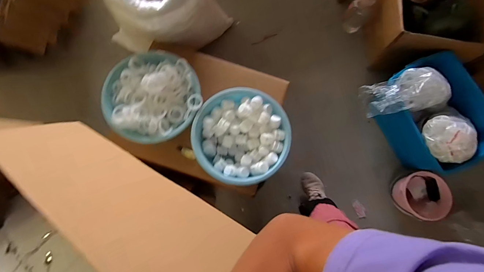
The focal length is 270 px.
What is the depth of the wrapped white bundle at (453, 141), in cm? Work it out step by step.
Edges: (421, 133), (477, 133)
Physical span ≈ 24.2 cm
Span in pixels = 477 - 421 = 56 px
Depth = focal length × physical span / span in pixels = 270 × 24.2 / 56 = 116.7 cm
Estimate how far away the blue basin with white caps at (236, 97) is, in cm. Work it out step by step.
Edges: (190, 136), (291, 136)
Physical span ≈ 39.4 cm
Span in pixels = 291 - 190 = 101 px
Depth = focal length × physical span / span in pixels = 270 × 39.4 / 101 = 105.3 cm
